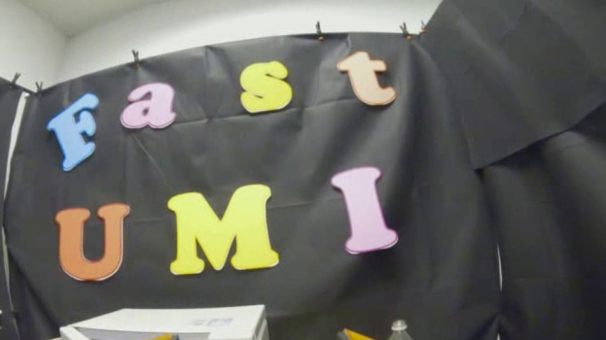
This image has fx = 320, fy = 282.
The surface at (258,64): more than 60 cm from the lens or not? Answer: yes
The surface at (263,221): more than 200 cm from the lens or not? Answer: no
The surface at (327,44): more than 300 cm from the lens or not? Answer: no
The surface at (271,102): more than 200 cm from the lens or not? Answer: no
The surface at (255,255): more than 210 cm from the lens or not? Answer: no
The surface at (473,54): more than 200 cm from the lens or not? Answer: no
